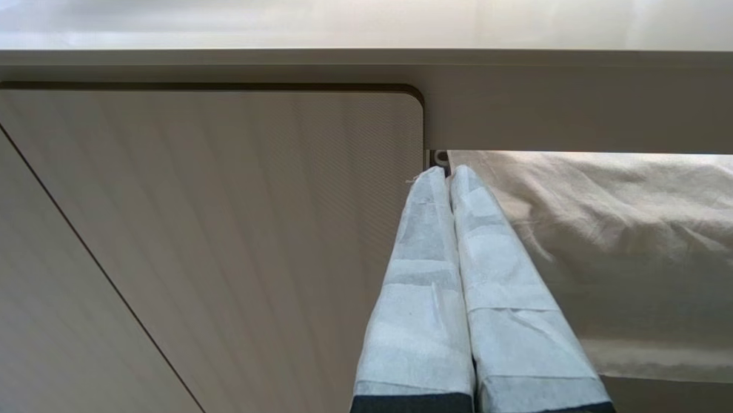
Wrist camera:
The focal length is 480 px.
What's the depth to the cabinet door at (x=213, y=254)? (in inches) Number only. 23.3
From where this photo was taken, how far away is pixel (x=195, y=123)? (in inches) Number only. 18.1
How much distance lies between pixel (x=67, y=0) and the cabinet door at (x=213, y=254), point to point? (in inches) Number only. 12.1
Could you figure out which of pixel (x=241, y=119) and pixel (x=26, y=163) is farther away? pixel (x=26, y=163)
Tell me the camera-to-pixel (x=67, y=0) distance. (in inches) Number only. 20.8
